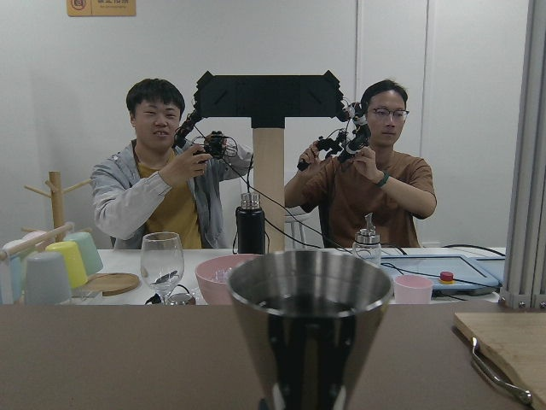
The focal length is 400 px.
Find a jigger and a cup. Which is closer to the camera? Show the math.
Jigger: at (311, 307), depth ~ 19.0 cm
Cup: at (48, 285), depth ~ 68.7 cm
Compare the depths: 19.0 < 68.7
Closer to the camera: jigger
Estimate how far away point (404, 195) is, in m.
1.466
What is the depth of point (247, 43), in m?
2.386
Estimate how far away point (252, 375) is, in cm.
44.4
